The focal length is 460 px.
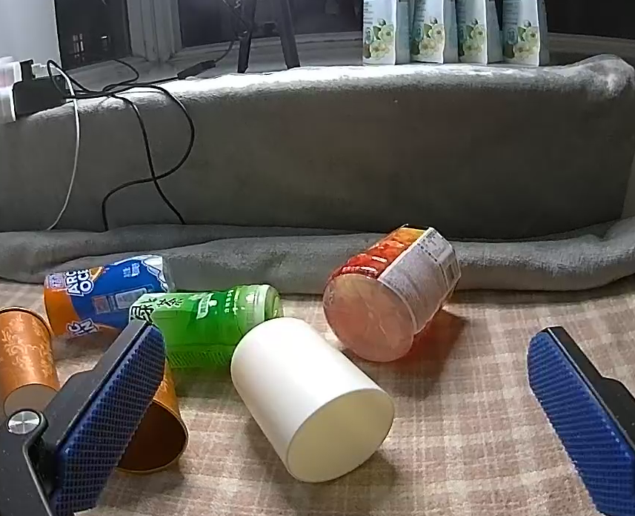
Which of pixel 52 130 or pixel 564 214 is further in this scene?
pixel 52 130

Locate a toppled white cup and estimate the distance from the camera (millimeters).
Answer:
[311,399], 235 millimeters

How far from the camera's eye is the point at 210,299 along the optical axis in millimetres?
341

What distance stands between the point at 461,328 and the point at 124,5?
116.3cm

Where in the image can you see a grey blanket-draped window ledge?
[311, 147]

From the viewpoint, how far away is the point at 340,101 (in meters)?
0.40

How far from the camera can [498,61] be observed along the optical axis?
527mm

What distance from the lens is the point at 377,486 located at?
0.832 feet

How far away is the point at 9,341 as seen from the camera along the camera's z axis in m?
0.30

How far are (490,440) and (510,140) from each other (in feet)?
0.90

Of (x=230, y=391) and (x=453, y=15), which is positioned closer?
(x=230, y=391)

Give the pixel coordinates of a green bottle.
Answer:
(207, 318)

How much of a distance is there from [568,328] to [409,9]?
43.2cm

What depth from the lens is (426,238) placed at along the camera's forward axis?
1.191ft

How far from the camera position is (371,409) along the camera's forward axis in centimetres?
25.0

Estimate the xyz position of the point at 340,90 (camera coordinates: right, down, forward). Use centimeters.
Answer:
(2.0, -15.4, 40.0)

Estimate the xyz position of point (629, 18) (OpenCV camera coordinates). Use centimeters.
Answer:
(87.1, -64.1, 92.1)

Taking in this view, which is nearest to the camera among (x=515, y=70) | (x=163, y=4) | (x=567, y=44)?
(x=515, y=70)

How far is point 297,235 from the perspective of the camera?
46.1 centimetres

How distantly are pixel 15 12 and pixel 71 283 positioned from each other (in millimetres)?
563
